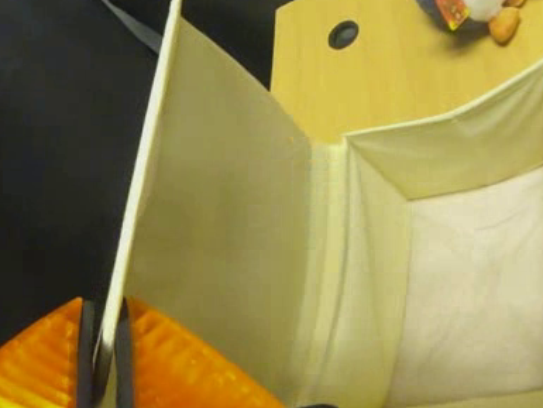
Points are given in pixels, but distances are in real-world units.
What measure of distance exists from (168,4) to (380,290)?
0.78 meters

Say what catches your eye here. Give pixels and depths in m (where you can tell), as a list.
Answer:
- bench (415, 20): 0.587 m
- box lid (162, 160)

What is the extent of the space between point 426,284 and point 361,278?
110 mm

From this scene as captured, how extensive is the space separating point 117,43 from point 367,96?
1.720ft

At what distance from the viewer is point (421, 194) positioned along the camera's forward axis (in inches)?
17.43

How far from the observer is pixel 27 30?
26.35 inches

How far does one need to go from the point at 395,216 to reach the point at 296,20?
51.9 cm

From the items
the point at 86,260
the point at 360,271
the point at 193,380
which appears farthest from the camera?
the point at 86,260

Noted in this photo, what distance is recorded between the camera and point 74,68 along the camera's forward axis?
745 mm

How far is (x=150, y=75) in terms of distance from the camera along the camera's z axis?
885 mm

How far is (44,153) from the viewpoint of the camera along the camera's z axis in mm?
697

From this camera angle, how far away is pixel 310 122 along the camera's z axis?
67.3 cm

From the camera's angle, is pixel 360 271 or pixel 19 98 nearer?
pixel 360 271

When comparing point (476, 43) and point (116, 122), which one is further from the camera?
point (116, 122)

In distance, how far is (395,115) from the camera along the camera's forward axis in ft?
1.88

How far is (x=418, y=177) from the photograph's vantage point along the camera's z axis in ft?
1.35

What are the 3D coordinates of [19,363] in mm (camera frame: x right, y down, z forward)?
(-58, 49, 98)

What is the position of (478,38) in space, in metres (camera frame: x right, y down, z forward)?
(0.277, -0.207, 0.507)
